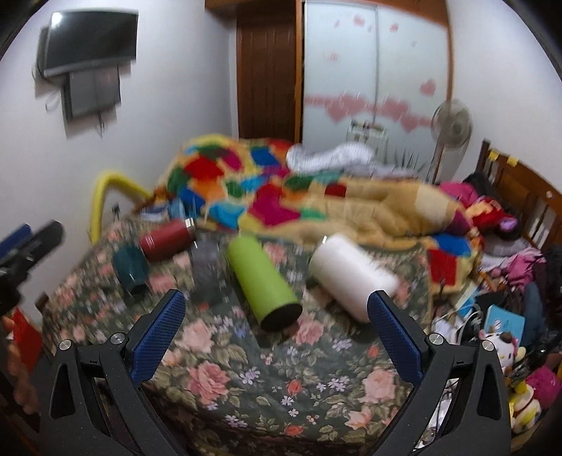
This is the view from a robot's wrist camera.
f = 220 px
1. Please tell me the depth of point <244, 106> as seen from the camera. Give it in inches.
~100.8 inches.
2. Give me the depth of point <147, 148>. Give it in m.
~1.418 meters.
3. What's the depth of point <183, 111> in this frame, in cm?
~172.1 centimeters.
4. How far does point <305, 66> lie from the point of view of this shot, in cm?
~162.5 centimeters.
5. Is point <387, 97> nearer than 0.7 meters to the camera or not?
No.
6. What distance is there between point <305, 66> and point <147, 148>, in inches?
~63.7 inches.
